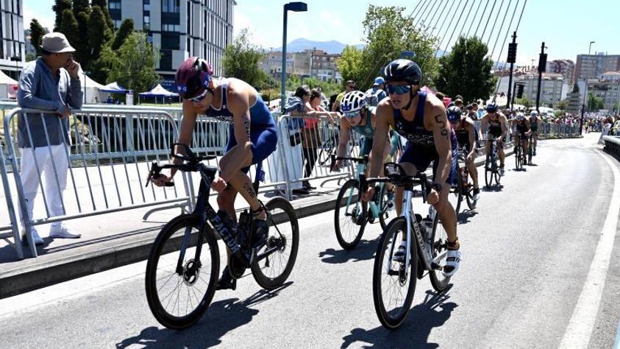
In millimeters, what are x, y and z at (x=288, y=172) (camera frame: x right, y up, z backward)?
(-352, 31, -9236)

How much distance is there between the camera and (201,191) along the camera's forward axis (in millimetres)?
4148

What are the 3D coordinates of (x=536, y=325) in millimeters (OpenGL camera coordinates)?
(1817, -1206, -4478)

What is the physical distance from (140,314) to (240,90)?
1.92 meters

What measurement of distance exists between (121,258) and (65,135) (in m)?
1.52

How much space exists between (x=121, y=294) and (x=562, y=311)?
12.5 feet

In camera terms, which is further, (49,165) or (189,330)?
(49,165)

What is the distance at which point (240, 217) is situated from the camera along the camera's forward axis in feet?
15.4

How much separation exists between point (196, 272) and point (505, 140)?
2637cm

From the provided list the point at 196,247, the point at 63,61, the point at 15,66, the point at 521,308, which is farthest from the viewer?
the point at 15,66

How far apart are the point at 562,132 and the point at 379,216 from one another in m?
56.5

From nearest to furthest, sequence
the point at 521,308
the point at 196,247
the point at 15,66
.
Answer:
1. the point at 196,247
2. the point at 521,308
3. the point at 15,66

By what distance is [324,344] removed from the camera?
13.1 ft

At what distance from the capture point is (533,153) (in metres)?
22.9

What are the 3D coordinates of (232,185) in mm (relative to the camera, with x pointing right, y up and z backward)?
(-638, -93, -4577)

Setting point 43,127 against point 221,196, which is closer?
point 221,196

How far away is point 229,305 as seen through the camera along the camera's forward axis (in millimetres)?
4709

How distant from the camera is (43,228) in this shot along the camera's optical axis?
6.33m

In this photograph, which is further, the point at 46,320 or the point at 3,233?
the point at 3,233

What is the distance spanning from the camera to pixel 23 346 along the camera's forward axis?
3.76 m

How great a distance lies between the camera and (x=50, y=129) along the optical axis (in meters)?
5.78

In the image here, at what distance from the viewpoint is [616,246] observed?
729 cm

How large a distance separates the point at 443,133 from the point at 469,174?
19.1 ft
